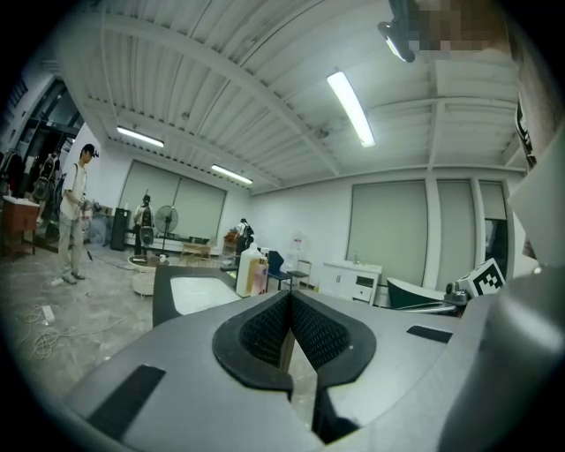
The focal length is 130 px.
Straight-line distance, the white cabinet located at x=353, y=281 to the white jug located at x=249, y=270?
2.12 metres.
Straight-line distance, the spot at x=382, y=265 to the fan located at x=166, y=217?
5.61 metres.
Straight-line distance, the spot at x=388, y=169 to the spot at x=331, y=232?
1.87 metres.
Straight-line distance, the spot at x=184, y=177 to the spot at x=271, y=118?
3.66 metres.
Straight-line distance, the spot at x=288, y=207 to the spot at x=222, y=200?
2.53 metres.
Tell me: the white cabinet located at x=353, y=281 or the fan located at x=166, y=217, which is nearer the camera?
The white cabinet.
